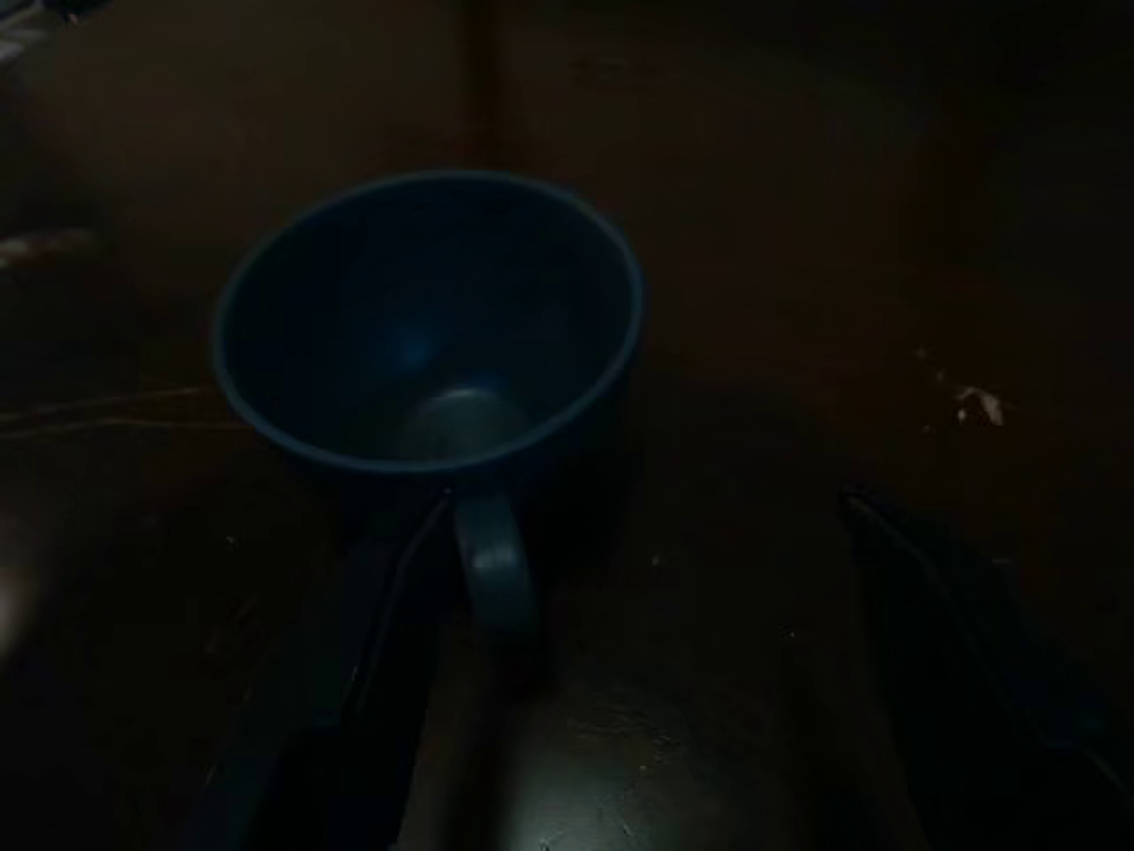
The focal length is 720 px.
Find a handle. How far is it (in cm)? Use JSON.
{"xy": [495, 571], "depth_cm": 12.5}
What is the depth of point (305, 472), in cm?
14.7
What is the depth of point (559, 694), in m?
0.17
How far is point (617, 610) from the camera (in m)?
0.18
